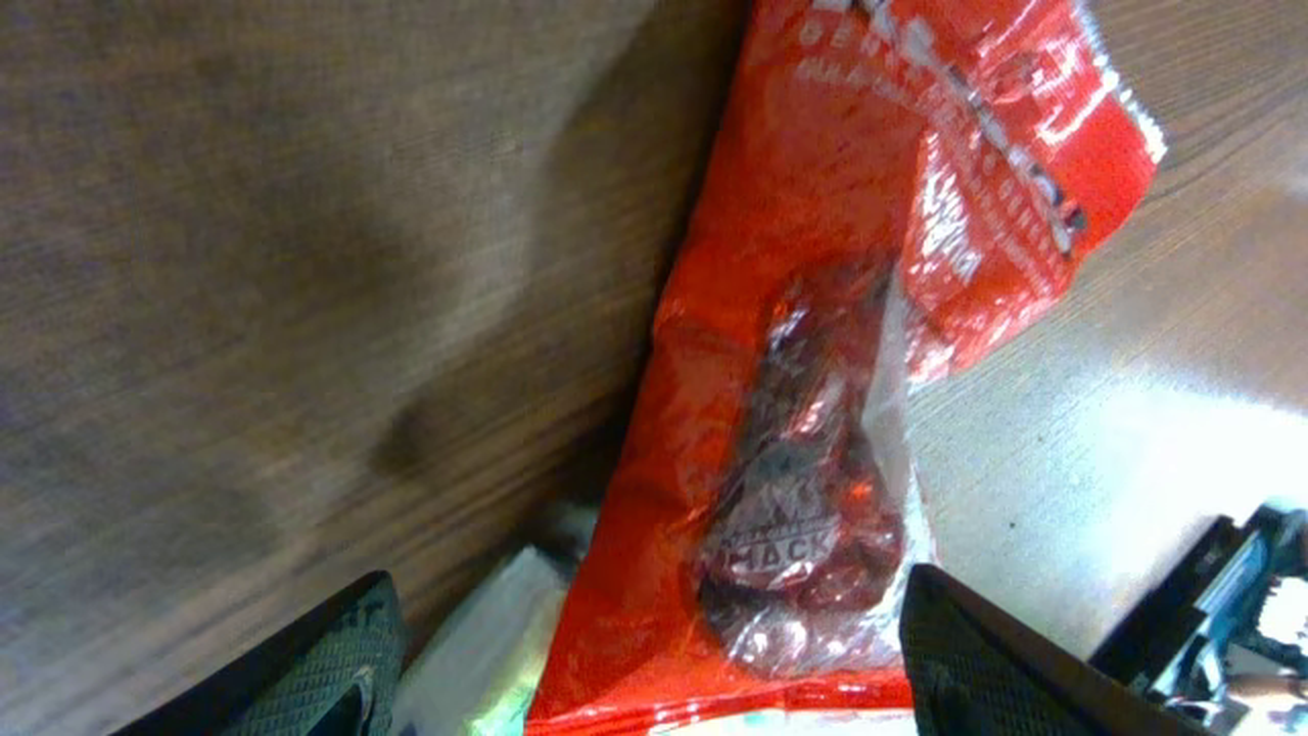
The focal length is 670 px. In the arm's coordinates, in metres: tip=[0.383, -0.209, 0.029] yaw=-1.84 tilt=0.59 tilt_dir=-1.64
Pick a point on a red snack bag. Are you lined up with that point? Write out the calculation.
Red snack bag: pixel (937, 152)
Spot straight below the gripper: (611, 563)
Gap right in the picture ≈ 0.061 m
Gap up in the picture ≈ 0.061 m
Picture right, in the arm's axes = (cos(yaw), sin(yaw)) = (cos(-1.84), sin(-1.84)) = (-0.266, -0.964)
Picture up, in the arm's axes = (-sin(yaw), cos(yaw)) = (0.964, -0.266)
Move = gap right × picture right + gap up × picture up = 0.061 × (-0.266, -0.964) + 0.061 × (0.964, -0.266) = (0.043, -0.075) m
New position = tip + move = (0.383, -0.209) + (0.043, -0.075) = (0.426, -0.284) m
Distance to move = √(0.043² + (-0.075)²) = 0.086 m
Lined up (within 0.02 m)? 0.086 ≥ 0.02, so no
